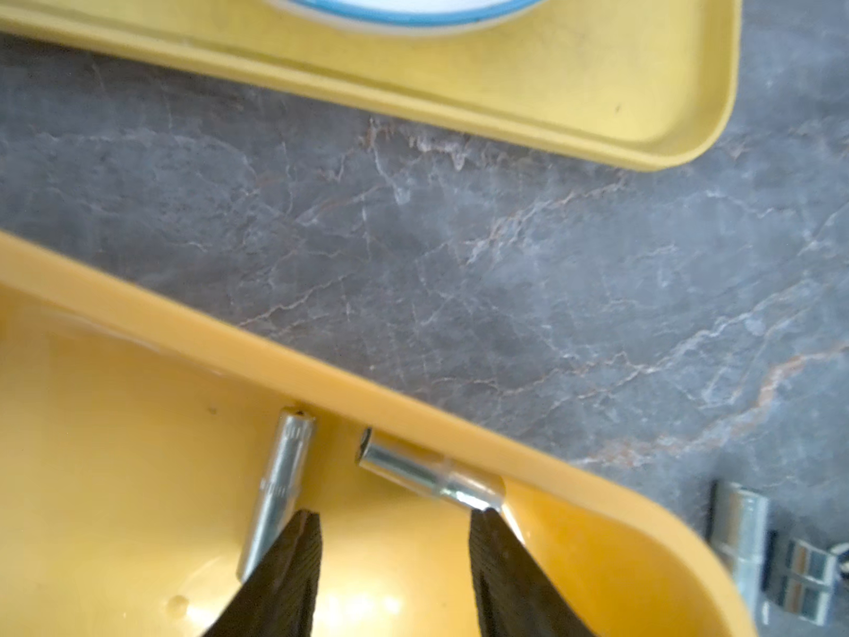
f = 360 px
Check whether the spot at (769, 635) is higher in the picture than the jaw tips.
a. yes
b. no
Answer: b
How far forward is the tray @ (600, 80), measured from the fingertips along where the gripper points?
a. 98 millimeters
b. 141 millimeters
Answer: a
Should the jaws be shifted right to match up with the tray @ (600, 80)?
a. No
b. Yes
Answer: b
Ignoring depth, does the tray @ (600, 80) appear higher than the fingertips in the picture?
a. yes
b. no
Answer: a
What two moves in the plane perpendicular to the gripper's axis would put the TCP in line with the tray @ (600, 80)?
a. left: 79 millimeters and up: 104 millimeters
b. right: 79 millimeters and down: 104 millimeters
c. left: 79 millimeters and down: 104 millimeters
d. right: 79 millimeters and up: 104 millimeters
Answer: d
